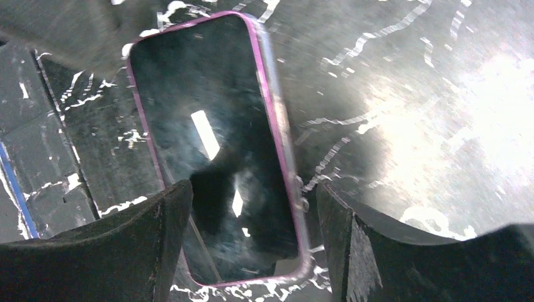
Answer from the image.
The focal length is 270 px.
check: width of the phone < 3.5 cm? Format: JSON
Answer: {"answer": false}
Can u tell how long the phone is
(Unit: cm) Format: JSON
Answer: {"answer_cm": 14.6}
